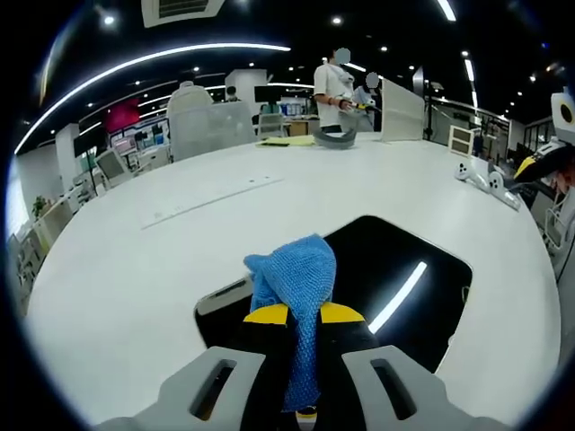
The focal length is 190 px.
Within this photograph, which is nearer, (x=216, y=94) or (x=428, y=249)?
(x=428, y=249)

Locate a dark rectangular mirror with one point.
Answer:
(400, 269)

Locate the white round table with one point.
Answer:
(135, 260)

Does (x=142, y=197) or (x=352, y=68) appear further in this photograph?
(x=352, y=68)

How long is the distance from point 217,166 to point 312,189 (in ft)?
1.117

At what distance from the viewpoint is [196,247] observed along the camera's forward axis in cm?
20.1

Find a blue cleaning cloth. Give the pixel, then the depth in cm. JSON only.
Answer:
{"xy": [295, 274], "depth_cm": 11.7}

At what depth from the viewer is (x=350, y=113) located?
1.323 metres

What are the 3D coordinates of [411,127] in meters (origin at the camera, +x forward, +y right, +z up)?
(1.043, 0.792, 0.640)

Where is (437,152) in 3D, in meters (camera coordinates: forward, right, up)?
(0.777, 0.754, 0.365)

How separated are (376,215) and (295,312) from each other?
0.635 ft

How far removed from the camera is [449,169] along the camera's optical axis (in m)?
0.488

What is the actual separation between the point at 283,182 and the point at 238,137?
0.718 meters

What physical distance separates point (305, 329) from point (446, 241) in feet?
0.693

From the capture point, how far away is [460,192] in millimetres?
316

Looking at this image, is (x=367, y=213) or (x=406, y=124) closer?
(x=367, y=213)

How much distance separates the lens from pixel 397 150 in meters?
0.690

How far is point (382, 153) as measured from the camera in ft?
1.971

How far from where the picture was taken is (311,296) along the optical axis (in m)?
0.102

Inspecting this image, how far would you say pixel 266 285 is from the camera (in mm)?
125
